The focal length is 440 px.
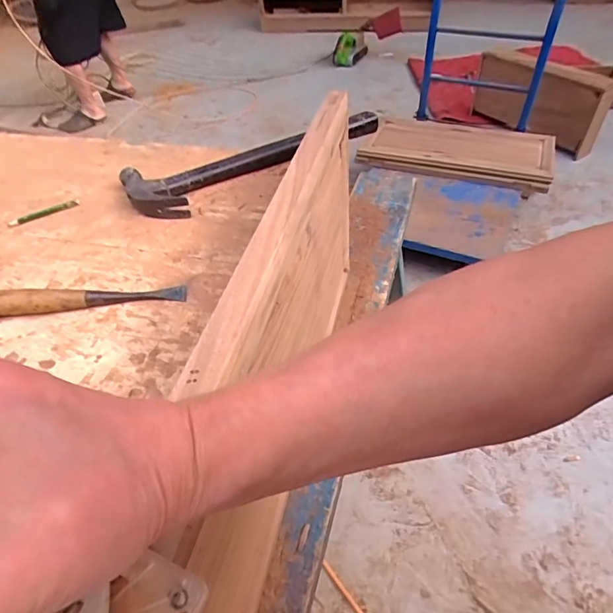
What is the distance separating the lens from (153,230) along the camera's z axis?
0.57 m

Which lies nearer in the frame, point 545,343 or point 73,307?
point 545,343

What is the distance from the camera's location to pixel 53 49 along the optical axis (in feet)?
6.76

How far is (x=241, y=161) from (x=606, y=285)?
53.4cm

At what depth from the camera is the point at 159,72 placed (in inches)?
99.66

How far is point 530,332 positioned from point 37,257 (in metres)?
0.56

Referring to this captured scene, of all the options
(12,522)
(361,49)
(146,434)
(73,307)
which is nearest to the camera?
(12,522)

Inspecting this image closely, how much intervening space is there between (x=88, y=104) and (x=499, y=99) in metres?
2.07

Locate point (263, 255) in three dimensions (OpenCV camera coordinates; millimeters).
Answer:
(-37, -43, 378)

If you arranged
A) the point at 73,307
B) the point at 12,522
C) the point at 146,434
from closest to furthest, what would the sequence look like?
the point at 12,522
the point at 146,434
the point at 73,307

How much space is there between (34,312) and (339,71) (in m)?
2.48

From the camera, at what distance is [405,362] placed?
0.18 meters

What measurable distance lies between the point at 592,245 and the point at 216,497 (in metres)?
0.20

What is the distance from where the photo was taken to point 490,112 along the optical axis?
2177 millimetres

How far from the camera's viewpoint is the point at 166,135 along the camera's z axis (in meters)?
2.31

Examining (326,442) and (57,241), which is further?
(57,241)

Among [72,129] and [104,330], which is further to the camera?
[72,129]

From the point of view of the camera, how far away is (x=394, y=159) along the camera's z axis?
1691 millimetres

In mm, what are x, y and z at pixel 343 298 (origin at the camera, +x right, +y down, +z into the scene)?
(67, -15, 794)

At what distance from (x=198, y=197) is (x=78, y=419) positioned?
1.715 ft

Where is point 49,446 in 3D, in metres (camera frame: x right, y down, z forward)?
(-0.072, 0.039, 0.123)

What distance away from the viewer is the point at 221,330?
31.9cm

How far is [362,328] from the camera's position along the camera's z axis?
0.673ft
